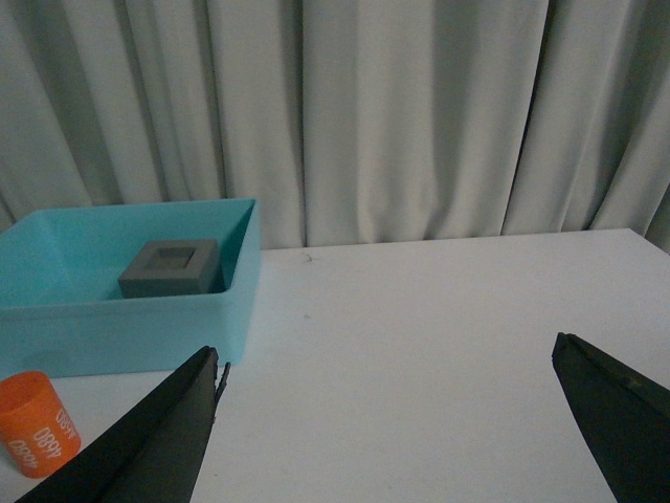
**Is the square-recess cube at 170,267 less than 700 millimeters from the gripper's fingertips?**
yes

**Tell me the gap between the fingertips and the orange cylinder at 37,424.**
35.4 centimeters

